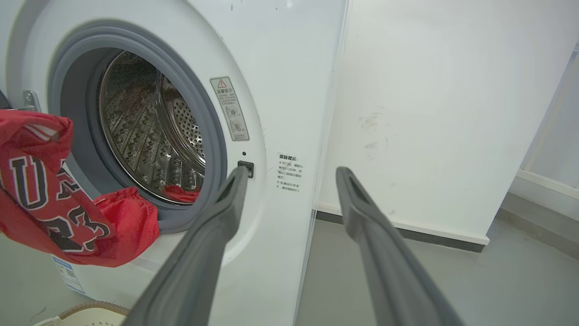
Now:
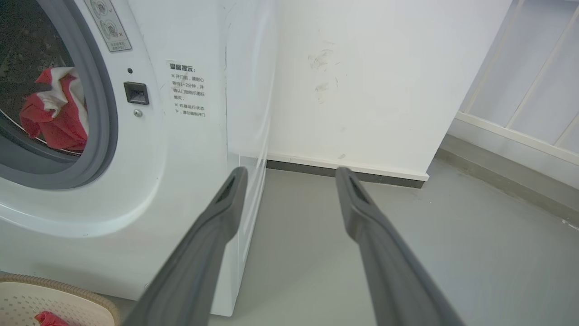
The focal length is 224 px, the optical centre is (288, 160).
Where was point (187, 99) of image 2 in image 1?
[287, 178]
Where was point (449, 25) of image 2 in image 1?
[502, 91]
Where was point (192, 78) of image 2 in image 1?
[294, 164]
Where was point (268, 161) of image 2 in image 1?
[318, 212]
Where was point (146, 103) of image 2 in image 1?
[251, 176]
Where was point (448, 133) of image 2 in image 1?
[511, 192]
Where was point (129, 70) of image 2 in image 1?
[243, 153]
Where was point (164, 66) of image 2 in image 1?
[275, 156]
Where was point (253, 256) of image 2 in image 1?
[302, 310]
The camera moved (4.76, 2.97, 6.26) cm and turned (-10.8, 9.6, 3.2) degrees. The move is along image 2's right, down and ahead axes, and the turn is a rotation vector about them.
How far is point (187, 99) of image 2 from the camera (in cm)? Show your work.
Same point in image 1: (287, 178)
Lens distortion: small
Corrected for the turn = (287, 178) rotated by (10.8, -9.6, -3.2) degrees = (249, 137)
Shift in x = 249 - 187 = 62 px
Pixels from centre = 249 - 288 = -39 px
Depth = (focal length * move right - pixels from centre * move ahead) / shift = (224 * 4.76 - (-39) * 6.26) / 62 = (1066.24 - (-244.14)) / 62 = 1310.38 / 62 = 21.1 cm
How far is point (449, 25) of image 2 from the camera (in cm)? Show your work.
Same point in image 1: (502, 91)
Lens distortion: too large to triangulate
Estimated depth: about 67.8 cm
